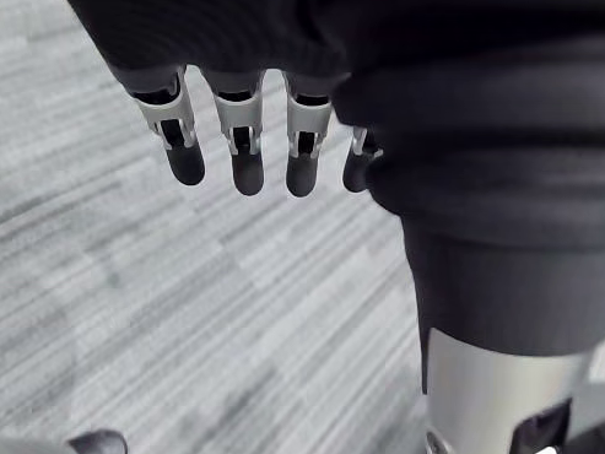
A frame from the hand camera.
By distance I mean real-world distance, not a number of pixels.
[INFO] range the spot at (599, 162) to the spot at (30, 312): 0.65 metres
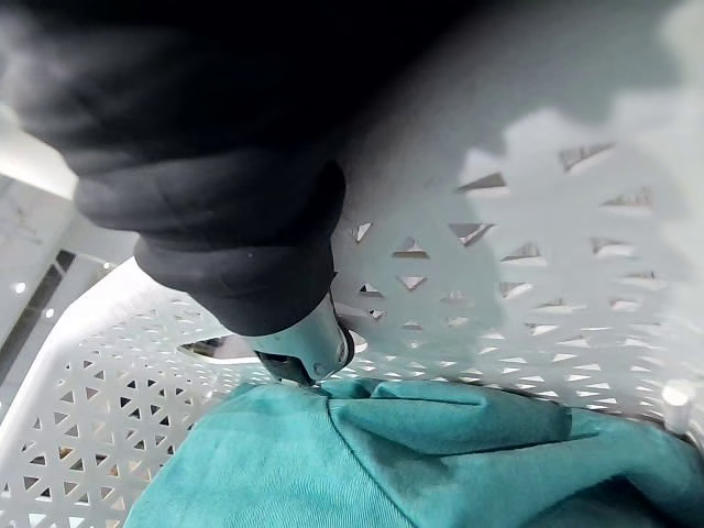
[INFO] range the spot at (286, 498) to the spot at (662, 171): 0.14 metres
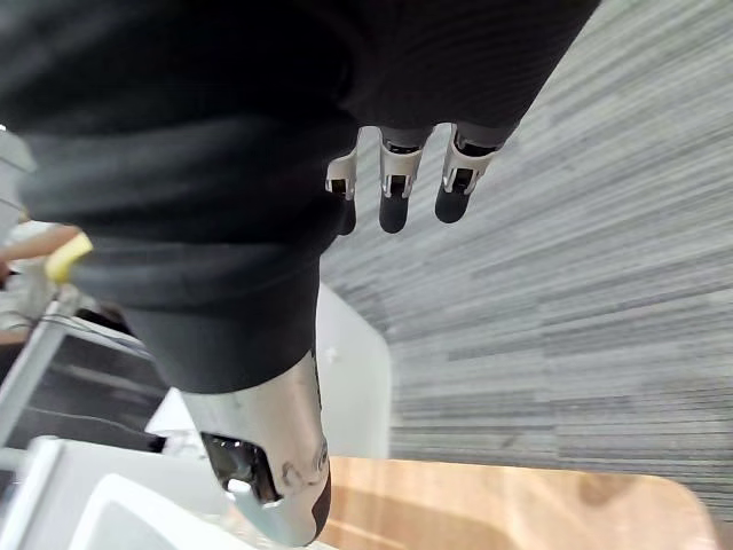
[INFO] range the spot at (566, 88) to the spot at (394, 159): 1.11 metres
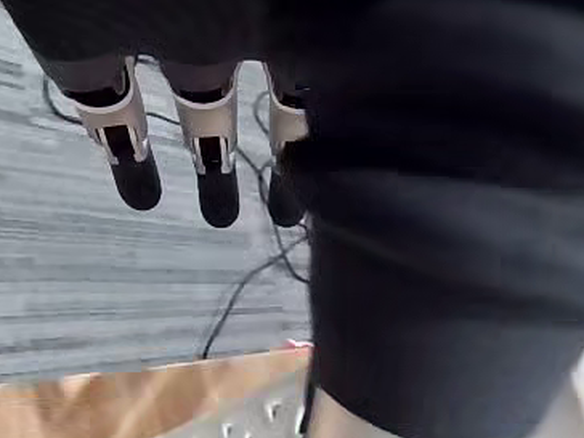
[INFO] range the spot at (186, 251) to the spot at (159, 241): 0.05 metres
